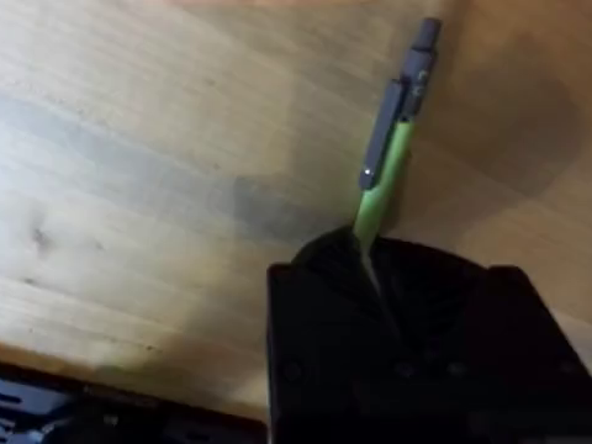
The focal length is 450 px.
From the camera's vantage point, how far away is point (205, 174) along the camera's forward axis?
0.620ft

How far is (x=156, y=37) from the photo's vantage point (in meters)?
0.157

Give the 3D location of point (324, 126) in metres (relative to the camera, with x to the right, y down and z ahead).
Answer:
(0.011, -0.039, 0.184)

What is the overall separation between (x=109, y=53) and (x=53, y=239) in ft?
0.297

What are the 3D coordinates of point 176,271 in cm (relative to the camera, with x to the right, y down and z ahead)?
(-5.8, 2.4, 21.5)

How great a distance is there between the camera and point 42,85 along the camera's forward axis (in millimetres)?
161

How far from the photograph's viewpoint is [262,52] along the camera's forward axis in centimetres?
16.5

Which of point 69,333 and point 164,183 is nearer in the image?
point 164,183

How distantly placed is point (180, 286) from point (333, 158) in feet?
0.324

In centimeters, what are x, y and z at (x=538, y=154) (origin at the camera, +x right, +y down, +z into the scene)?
(10.4, -2.9, 20.4)

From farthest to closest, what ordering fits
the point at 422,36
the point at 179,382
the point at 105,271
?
the point at 179,382
the point at 105,271
the point at 422,36

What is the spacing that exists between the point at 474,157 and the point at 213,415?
0.681 feet

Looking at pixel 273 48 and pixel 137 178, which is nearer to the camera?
pixel 273 48

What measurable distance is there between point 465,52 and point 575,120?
61 millimetres

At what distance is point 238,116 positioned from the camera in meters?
0.177

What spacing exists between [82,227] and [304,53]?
0.122 m

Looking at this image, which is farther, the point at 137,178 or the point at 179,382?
the point at 179,382

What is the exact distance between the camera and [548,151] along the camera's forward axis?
204 millimetres

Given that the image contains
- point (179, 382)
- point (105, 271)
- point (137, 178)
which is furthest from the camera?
point (179, 382)

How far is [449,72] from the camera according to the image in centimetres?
17.9

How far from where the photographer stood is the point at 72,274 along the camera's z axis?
209mm

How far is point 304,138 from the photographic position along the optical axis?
0.186 metres
